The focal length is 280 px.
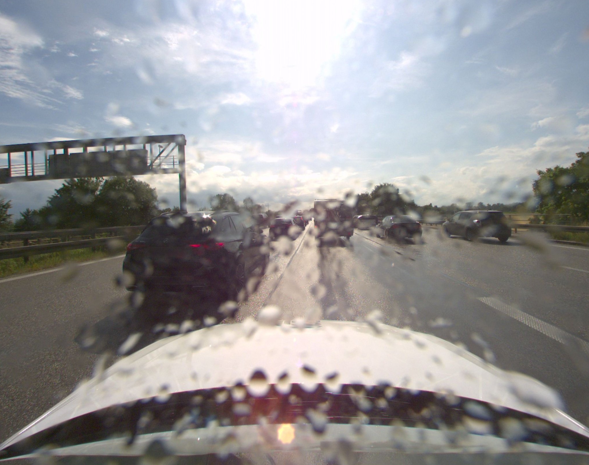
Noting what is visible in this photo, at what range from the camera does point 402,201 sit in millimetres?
65631

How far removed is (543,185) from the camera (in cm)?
2423

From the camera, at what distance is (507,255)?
9.39m

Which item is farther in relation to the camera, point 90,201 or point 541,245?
point 90,201

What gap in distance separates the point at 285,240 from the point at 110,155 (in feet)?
56.0

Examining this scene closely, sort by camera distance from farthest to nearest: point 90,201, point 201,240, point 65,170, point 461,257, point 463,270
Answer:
1. point 90,201
2. point 65,170
3. point 461,257
4. point 463,270
5. point 201,240

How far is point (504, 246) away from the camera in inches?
477

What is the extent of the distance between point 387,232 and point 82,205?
42.8m

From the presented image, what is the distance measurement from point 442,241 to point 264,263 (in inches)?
427

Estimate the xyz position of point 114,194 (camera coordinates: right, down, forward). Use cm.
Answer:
(-2954, -616, 4547)

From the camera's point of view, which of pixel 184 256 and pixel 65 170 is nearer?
pixel 184 256

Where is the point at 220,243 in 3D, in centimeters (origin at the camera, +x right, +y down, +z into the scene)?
(-121, 17, 456)

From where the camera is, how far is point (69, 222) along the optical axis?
38.9m

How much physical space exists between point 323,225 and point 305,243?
139 centimetres

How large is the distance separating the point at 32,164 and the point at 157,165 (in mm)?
11072

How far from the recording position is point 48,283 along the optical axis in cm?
693

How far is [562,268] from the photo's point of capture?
7289 millimetres

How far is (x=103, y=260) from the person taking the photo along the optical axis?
34.5 feet

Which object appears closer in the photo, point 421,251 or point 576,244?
point 421,251

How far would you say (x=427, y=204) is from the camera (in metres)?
59.8

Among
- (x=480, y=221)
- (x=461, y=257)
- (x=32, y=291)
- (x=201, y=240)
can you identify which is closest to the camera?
(x=201, y=240)

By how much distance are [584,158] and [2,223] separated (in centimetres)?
6322

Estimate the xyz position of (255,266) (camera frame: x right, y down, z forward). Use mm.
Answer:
(-944, 808, 6837)
